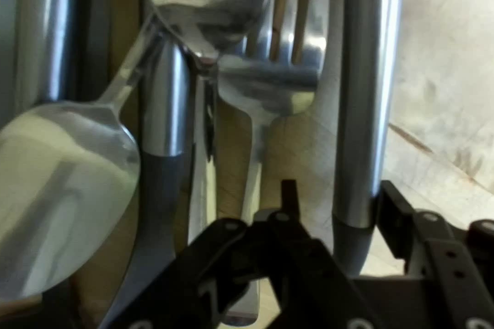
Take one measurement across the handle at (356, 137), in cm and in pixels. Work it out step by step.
Real size ≈ 2.0 cm
Edge pixels: (337, 136), (385, 139)
Apparent size = √((385 - 337)² + (139 - 136)²) = 48 px
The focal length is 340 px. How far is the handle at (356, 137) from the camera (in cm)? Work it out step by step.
Depth = focal length × real size / apparent size = 340 × 2.0 / 48 = 14.2 cm
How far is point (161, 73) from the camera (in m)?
0.122
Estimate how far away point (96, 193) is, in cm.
12.1
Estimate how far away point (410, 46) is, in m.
0.152
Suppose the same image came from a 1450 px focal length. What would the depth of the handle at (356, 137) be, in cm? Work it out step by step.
Depth = focal length × real size / apparent size = 1450 × 2.0 / 48 = 60.4 cm
